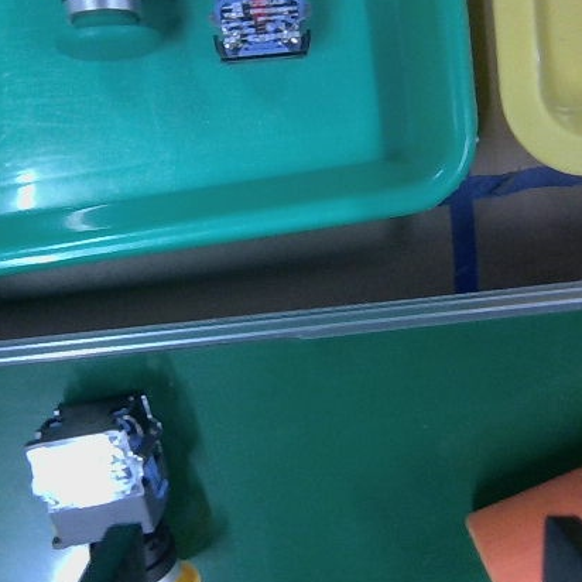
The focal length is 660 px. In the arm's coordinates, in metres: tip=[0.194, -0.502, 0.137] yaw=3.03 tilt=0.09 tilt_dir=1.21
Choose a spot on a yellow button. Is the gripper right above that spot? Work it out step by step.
Yellow button: pixel (106, 497)
Where the gripper would land: (329, 420)
Offset right in the picture: about -0.076 m
Offset up in the picture: about -0.020 m
Picture right, in the arm's axes = (cos(yaw), sin(yaw)) = (cos(3.03), sin(3.03)) = (-0.994, 0.111)
Picture up, in the arm's axes = (-sin(yaw), cos(yaw)) = (-0.111, -0.994)
Move = offset right * picture right + offset up * picture up = -0.076 * (-0.994, 0.111) + (-0.020) * (-0.111, -0.994) = (0.078, 0.011) m
Goal = tip + move = (0.194, -0.502) + (0.078, 0.011) = (0.272, -0.491) m
Length of the move = sqrt(0.078^2 + 0.011^2) = 0.079 m
Lined up (within 0.02 m)? 0.079 >= 0.02, so no
